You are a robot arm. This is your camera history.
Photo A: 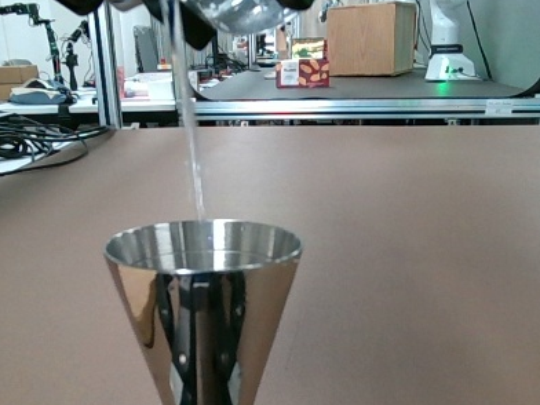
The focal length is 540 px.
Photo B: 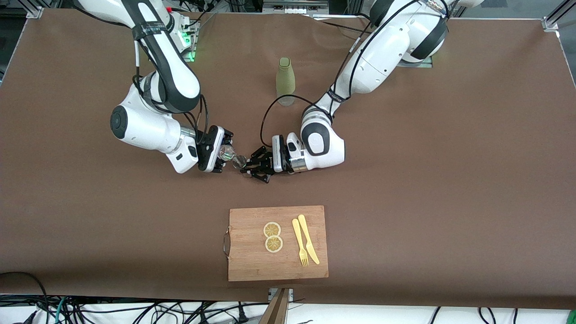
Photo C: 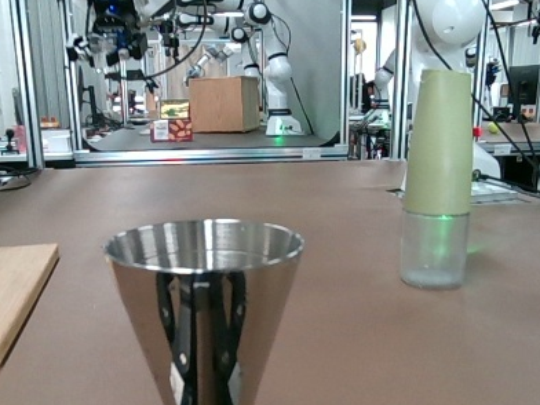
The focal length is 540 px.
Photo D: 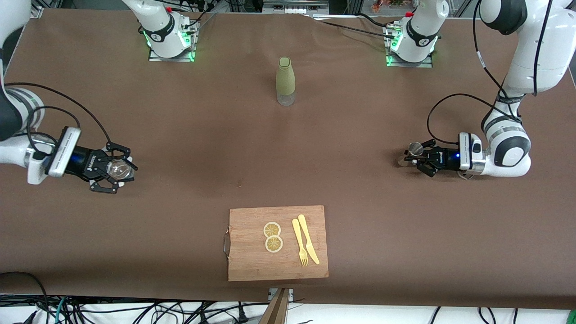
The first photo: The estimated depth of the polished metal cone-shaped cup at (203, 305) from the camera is 10 cm.
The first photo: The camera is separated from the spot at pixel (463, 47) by 238 cm.
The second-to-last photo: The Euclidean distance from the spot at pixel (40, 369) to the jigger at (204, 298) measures 37 cm.
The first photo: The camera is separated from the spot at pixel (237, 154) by 91 cm.
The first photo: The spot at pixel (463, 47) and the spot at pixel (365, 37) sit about 47 cm from each other.
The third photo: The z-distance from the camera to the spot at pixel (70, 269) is 67 cm.
